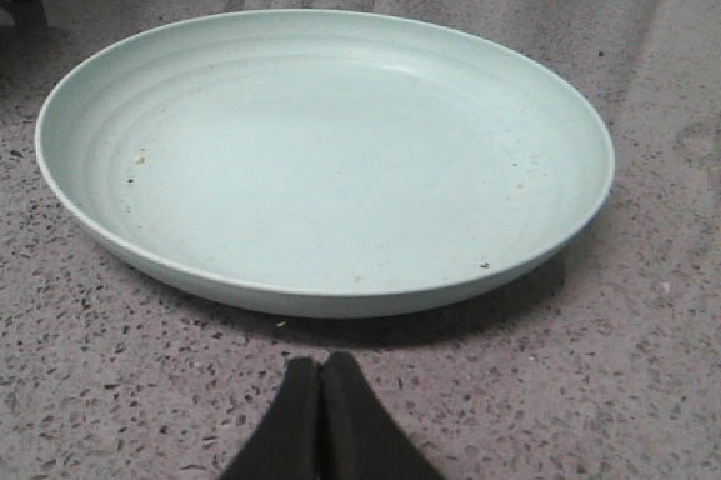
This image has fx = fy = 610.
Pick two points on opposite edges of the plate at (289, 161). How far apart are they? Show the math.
Actual span: about 18.0 cm
Edges: (39, 163), (612, 163)
Span in pixels = 612 - 39 = 573 px
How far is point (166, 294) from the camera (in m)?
0.18
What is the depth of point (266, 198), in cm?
22.1
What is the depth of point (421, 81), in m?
0.29
